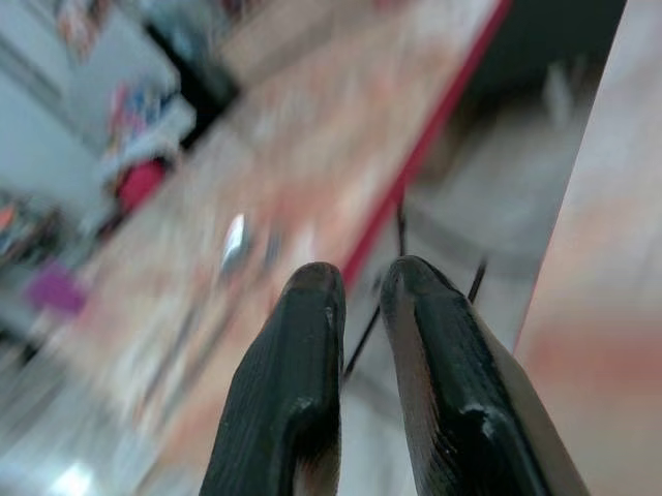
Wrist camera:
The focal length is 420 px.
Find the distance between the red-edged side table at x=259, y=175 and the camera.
~58.9 cm
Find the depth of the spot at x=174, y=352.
~35.1 cm
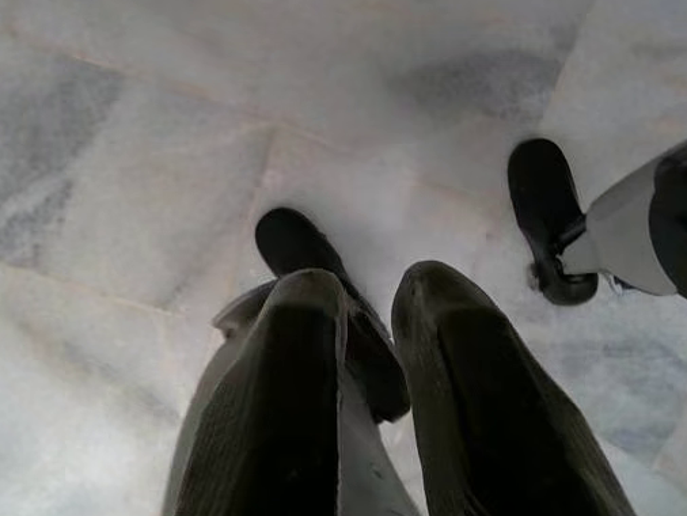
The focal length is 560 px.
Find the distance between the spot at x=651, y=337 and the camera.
~68.5 cm
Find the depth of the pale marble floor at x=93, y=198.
~62.6 cm
